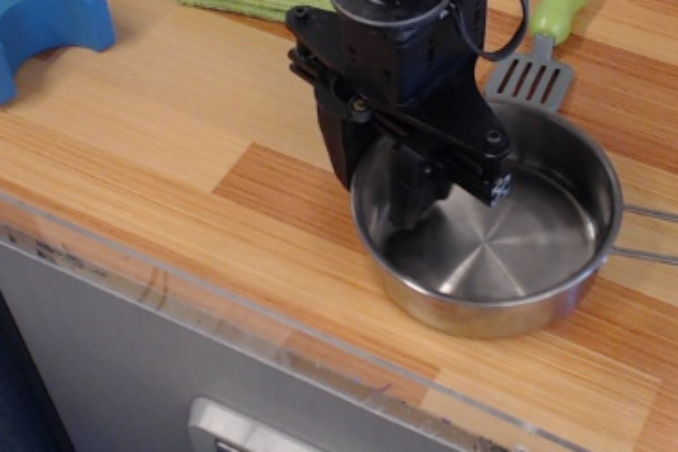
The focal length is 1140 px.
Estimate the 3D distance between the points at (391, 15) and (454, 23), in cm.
3.5
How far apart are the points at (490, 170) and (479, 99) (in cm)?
2.5
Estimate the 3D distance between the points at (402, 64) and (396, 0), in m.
0.026
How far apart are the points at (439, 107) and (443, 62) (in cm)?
1.6
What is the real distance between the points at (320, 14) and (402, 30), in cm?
7.4
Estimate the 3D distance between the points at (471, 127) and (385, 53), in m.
0.039
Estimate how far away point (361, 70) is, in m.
0.390
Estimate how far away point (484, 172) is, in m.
0.393
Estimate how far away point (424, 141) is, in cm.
40.3
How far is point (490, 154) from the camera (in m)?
0.376
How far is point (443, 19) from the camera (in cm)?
37.6
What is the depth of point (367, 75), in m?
0.390
